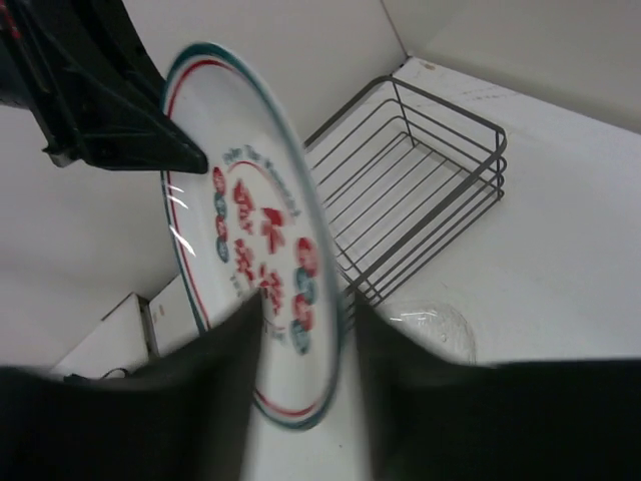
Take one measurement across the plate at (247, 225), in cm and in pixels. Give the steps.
Real size: about 19.3 cm
Edges: (199, 43), (302, 428)
Apparent size = sqrt((302 - 199)^2 + (428 - 43)^2) = 399 px
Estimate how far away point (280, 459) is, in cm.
46.0
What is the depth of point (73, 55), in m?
0.212
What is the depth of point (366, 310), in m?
0.114
